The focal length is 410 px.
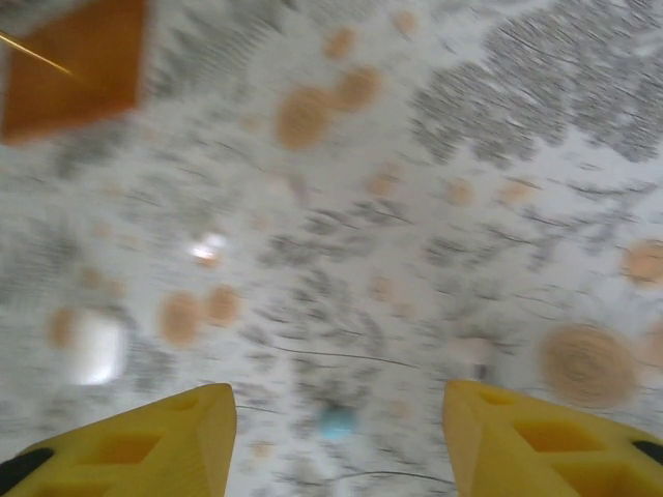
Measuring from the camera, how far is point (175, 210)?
12.57 inches

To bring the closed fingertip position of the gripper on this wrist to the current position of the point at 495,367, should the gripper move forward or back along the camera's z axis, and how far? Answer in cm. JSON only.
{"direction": "forward", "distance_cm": 11.1}

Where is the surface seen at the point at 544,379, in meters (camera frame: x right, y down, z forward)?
(0.102, 0.064, 0.195)

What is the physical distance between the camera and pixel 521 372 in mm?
199

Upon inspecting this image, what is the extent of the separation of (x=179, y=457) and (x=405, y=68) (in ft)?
0.80

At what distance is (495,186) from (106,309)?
318 millimetres

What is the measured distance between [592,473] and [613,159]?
18.4 centimetres

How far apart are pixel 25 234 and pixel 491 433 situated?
0.49 meters

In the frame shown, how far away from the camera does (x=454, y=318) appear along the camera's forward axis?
0.711ft

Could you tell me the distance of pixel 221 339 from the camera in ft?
0.93

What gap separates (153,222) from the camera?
1.079 feet

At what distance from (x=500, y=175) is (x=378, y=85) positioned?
0.10m

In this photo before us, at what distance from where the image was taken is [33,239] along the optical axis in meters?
0.40

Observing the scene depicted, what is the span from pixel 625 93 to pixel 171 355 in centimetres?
32.5

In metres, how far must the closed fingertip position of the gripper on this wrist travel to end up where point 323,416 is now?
0.16

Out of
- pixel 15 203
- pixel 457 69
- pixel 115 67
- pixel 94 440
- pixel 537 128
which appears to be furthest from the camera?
pixel 15 203

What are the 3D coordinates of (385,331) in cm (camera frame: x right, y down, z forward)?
(2.9, 4.8, 23.2)

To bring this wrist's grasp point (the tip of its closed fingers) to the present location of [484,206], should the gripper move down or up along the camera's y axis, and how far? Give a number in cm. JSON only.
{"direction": "up", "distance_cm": 5.8}

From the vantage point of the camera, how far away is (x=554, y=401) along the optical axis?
7.53 inches

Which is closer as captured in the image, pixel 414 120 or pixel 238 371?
pixel 414 120

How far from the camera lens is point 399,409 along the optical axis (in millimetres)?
223

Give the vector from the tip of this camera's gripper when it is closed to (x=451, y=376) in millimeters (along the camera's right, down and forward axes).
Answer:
(61, 32, 120)

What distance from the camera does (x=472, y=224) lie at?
0.22m

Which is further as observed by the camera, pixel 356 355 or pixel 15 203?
pixel 15 203

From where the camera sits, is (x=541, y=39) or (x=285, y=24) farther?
(x=285, y=24)

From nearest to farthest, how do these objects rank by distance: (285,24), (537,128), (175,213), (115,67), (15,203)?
(537,128), (285,24), (175,213), (115,67), (15,203)

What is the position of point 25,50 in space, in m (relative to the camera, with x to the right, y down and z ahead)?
(-0.281, -0.180, 0.364)
